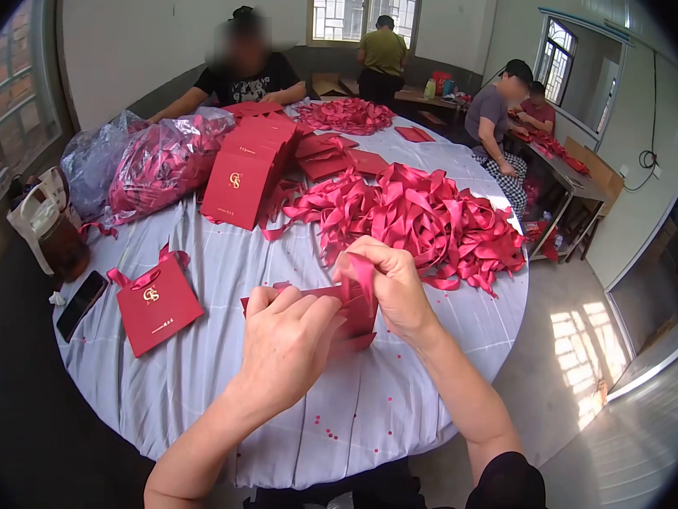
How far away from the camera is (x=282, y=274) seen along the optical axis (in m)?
0.427

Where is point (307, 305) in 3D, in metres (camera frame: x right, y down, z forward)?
(-0.027, 0.043, 0.216)

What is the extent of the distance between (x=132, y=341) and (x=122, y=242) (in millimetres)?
279

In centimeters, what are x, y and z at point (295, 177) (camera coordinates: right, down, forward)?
(-10.5, -18.8, 61.5)

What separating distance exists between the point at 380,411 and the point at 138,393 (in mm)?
341

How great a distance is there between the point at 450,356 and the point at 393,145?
29.05 inches

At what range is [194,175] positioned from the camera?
1.699 feet

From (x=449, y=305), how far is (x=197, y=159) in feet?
1.968

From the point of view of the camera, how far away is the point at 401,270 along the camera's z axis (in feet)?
0.791

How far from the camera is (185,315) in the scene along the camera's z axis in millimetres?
339

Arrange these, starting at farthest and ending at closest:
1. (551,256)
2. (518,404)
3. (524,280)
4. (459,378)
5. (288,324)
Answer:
(551,256) > (518,404) > (524,280) > (459,378) > (288,324)

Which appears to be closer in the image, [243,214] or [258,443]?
[258,443]

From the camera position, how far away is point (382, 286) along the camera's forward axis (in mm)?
227

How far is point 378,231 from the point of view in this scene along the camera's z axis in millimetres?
429

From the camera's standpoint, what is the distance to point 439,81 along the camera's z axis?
254.7 centimetres

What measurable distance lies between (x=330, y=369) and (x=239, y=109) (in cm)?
75.5

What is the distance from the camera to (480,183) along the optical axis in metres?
0.706

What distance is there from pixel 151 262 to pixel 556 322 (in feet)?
6.995

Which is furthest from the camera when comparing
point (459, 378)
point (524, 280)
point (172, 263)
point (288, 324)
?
point (524, 280)

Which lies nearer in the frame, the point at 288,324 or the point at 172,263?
the point at 288,324

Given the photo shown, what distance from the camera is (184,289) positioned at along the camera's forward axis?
0.366 meters

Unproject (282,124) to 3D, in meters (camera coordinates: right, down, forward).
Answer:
(-0.131, -0.309, 0.557)

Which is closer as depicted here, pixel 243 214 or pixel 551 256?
pixel 243 214
